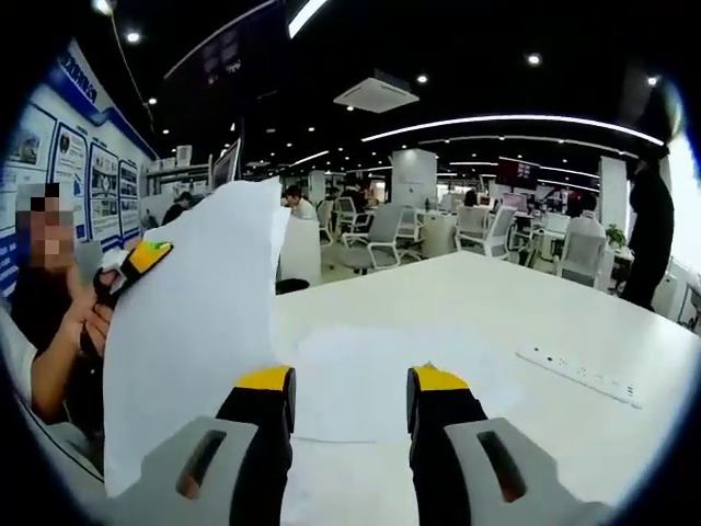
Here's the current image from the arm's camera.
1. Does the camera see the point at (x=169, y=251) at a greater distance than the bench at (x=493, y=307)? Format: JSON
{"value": false}
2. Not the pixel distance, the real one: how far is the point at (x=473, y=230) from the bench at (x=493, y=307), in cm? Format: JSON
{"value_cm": 316.2}
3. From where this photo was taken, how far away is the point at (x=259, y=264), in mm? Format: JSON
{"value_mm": 173}
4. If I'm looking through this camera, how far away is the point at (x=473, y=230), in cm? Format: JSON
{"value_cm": 312.0}
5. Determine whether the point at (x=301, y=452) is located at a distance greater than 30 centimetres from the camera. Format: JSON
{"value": false}
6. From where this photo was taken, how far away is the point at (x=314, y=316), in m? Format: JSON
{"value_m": 0.424}
